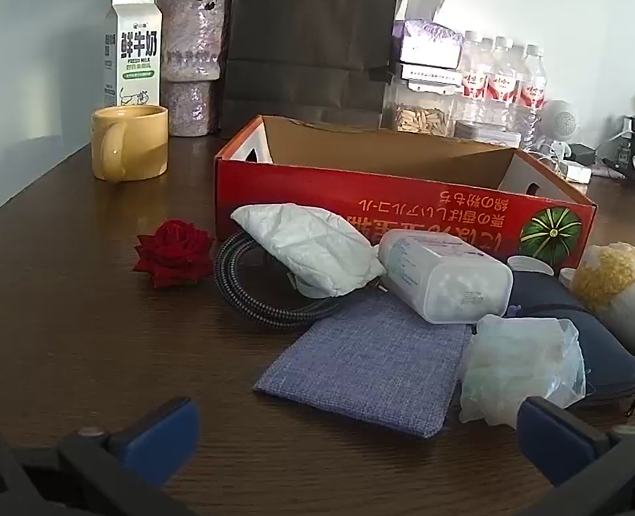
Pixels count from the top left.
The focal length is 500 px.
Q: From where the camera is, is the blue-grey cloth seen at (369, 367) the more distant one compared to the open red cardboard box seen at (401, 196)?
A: nope
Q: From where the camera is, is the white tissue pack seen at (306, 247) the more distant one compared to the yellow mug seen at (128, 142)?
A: nope
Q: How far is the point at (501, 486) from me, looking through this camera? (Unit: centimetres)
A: 20.3cm
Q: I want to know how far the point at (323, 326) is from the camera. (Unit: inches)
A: 12.1in
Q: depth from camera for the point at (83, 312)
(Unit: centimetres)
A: 30.5cm
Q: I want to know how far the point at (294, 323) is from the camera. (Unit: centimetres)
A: 30.4cm
